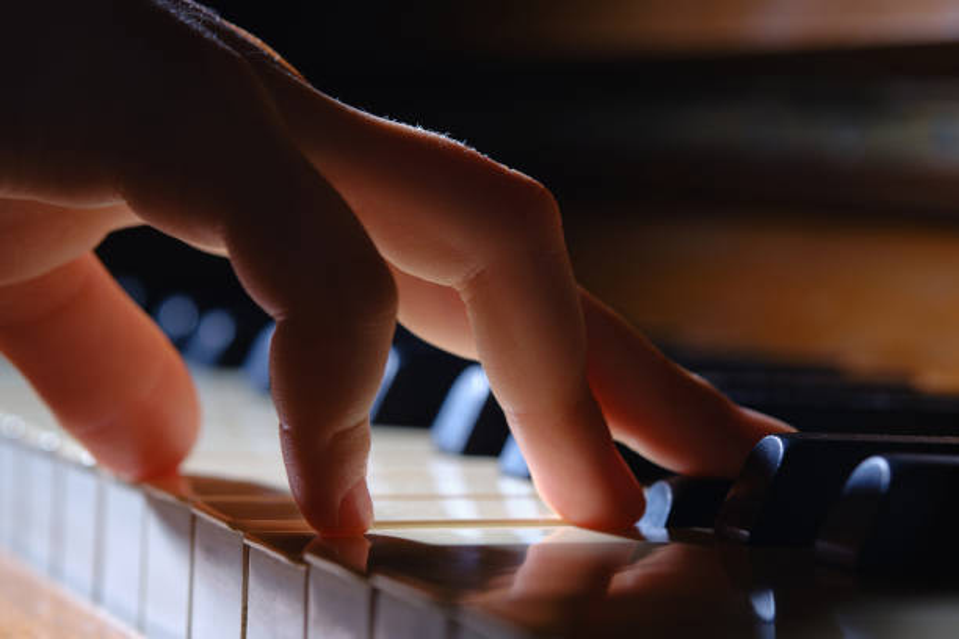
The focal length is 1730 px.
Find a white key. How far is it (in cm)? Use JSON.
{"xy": [123, 552], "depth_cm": 27.3}
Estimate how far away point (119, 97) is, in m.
0.219
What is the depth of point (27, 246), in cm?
25.7
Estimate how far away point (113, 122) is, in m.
0.220
